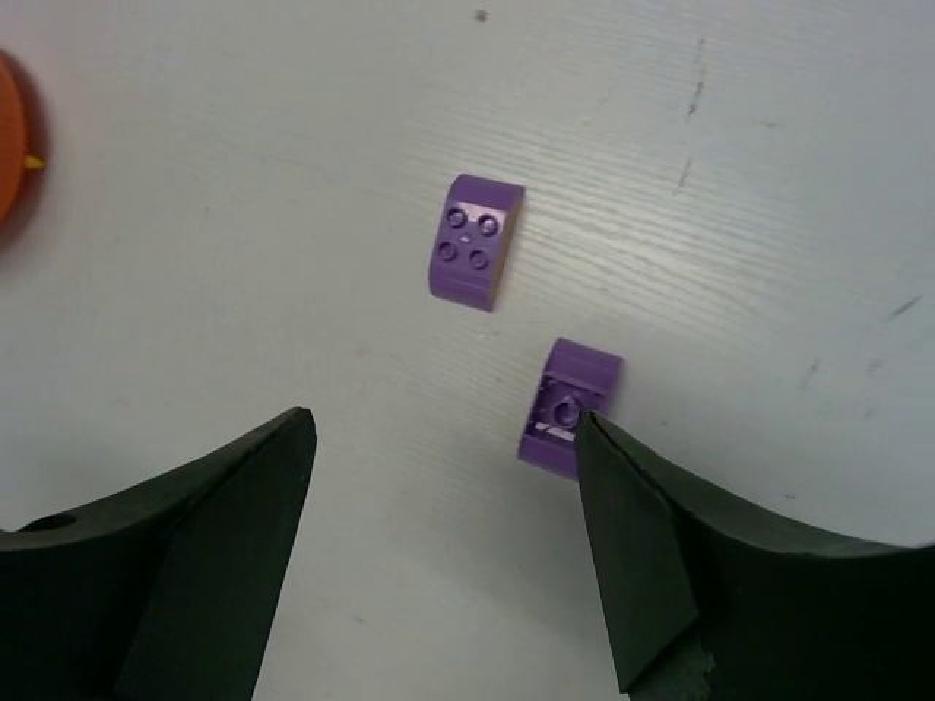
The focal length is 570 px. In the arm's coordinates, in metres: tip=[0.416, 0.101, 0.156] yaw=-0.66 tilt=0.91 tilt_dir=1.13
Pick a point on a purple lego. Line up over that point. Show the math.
Purple lego: at (482, 208)
Spot straight below the gripper: (533, 390)
Error right in the image: about -0.021 m
Error up in the image: about 0.085 m
Image right, in the arm's axes = (cos(yaw), sin(yaw)) = (cos(-0.66), sin(-0.66)) = (0.790, -0.613)
Image up, in the arm's axes = (-sin(yaw), cos(yaw)) = (0.613, 0.790)
Move = error right * image right + error up * image up = -0.021 * (0.790, -0.613) + 0.085 * (0.613, 0.790) = (0.036, 0.080) m
Goal = tip + move = (0.416, 0.101) + (0.036, 0.080) = (0.452, 0.181) m
Distance to move = sqrt(0.036^2 + 0.080^2) = 0.088 m
Already lined up (within 0.02 m)? 0.088 >= 0.02, so no
